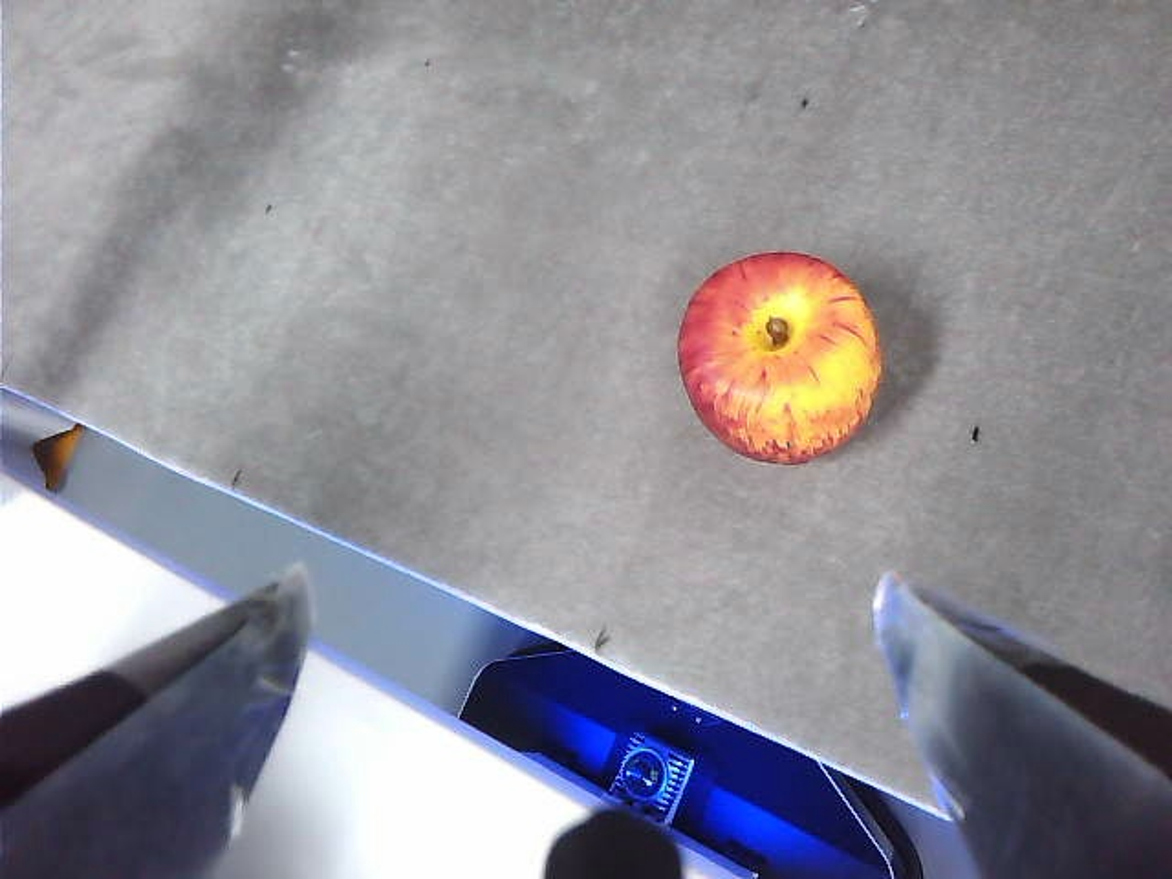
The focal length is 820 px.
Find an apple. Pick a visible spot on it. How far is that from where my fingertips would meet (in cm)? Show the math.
Where the fingertips would meet: at (599, 596), depth: about 13.4 cm
Apple: at (779, 339), depth: about 28.0 cm
Forward = object depth - fingertip depth = 28.0 - 13.4 = 14.6 cm
Right of the fingertips: about 6.1 cm
Down from the fingertips: about -5.9 cm
Straight-line distance = sqrt(forward^2 + right^2 + down^2) = sqrt(14.6^2 + 6.1^2 + (-5.9)^2) = 16.9 cm
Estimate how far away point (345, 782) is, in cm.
35.9
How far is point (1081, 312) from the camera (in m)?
0.30
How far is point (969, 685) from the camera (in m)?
0.11
